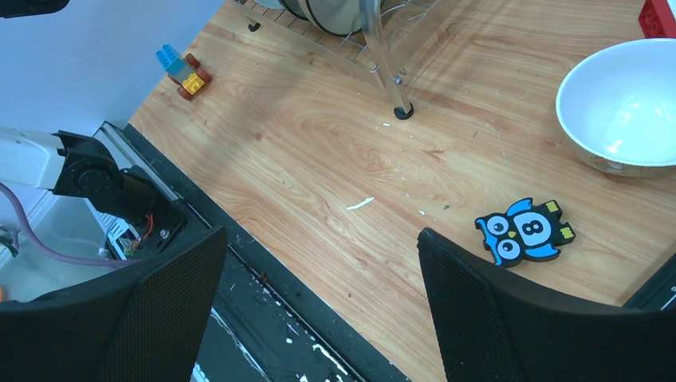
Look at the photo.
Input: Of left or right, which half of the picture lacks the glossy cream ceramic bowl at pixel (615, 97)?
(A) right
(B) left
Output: B
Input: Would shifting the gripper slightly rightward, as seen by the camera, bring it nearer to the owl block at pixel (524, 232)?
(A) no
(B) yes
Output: B
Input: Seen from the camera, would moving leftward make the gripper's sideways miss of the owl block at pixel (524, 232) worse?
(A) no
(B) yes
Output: B
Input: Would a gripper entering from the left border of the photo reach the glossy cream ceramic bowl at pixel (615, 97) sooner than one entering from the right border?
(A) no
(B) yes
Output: A
